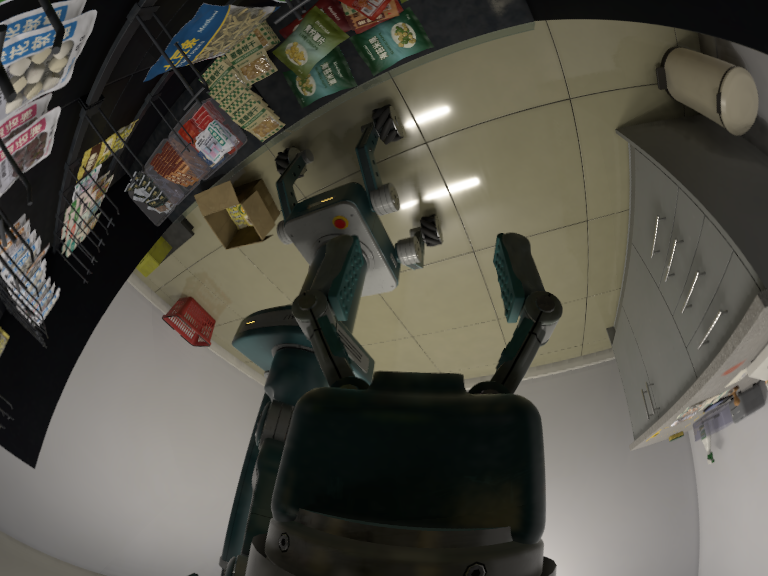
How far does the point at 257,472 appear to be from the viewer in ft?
1.293

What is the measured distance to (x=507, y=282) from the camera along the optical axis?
0.098m

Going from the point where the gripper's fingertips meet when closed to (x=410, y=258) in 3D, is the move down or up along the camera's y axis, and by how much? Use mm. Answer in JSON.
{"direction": "up", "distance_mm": 84}

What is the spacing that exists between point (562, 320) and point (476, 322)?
60.7cm

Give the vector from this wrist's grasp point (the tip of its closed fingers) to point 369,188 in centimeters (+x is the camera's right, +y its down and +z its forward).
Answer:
(-6.0, -27.9, 71.8)

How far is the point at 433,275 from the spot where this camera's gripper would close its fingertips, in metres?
1.482

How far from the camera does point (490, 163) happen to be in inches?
41.92

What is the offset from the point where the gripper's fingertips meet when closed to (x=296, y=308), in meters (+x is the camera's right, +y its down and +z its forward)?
(-0.047, 0.020, -0.022)

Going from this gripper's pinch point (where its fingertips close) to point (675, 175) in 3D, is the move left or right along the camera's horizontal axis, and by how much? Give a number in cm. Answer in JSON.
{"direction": "right", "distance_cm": 87.3}

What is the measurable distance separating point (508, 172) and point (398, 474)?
1.257 metres

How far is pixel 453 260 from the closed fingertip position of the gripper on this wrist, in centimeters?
140.9

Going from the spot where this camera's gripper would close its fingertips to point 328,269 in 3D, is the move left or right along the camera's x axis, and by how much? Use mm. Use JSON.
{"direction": "left", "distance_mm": 38}

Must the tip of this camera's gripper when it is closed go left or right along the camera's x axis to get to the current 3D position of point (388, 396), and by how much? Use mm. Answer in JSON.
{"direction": "left", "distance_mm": 17}

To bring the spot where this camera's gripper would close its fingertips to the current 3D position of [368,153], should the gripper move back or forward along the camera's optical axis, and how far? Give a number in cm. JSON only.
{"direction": "forward", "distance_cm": 69.3}

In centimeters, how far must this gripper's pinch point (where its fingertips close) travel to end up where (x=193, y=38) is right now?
55.8

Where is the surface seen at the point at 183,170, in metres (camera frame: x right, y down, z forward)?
(-0.859, -0.504, 0.998)

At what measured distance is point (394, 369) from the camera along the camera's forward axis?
8.079ft

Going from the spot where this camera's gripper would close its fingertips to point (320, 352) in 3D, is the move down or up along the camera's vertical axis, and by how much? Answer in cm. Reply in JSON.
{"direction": "down", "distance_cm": 3.3}

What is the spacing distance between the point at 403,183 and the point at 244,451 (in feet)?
9.716

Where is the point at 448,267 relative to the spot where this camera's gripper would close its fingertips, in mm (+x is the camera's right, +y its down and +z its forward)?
(319, -94, 1402)
